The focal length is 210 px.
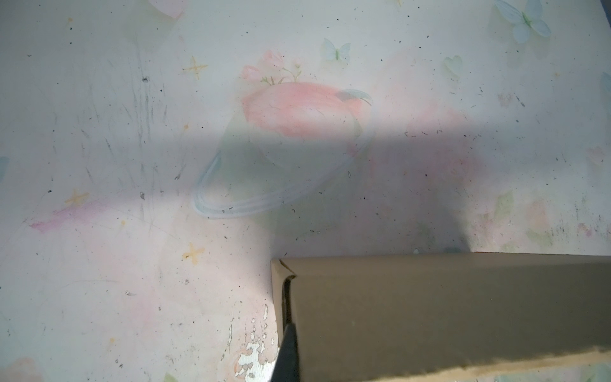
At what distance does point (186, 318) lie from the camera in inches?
9.59

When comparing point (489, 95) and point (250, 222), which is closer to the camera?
point (250, 222)

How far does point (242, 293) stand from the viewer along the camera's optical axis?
0.838 feet

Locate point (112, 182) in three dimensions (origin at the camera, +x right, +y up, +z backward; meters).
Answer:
(-0.214, 0.028, -0.248)

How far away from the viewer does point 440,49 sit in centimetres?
34.6

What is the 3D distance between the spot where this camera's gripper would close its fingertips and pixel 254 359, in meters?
0.198

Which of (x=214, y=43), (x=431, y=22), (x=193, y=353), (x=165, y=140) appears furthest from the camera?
(x=431, y=22)

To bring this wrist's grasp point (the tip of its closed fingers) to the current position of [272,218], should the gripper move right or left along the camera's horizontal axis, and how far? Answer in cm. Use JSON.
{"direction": "left", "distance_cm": 3.0}

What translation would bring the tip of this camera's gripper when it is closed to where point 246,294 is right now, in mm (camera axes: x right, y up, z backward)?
(-59, -45, -162)

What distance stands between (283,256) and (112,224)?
7.79 inches

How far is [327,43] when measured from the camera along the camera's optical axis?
314 millimetres

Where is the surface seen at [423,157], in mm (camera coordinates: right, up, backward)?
(188, 70, -317)

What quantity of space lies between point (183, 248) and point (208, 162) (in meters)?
0.100

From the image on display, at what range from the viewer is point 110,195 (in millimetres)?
246

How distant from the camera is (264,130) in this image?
0.283 m

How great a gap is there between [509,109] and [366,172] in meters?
0.282

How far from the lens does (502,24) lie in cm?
37.4

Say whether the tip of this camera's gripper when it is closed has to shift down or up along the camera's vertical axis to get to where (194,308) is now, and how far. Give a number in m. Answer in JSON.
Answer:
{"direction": "down", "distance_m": 0.056}

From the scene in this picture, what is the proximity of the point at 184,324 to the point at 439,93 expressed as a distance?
0.465 meters

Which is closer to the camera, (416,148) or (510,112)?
(416,148)

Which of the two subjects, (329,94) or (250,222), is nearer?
(250,222)

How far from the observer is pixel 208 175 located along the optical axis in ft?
0.870

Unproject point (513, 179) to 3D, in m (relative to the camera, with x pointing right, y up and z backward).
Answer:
(0.343, 0.044, -0.339)

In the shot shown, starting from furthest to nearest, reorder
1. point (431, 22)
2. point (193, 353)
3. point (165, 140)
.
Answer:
1. point (431, 22)
2. point (165, 140)
3. point (193, 353)

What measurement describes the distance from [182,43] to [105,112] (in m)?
0.124

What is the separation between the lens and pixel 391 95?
12.64 inches

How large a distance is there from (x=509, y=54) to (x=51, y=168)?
68.3cm
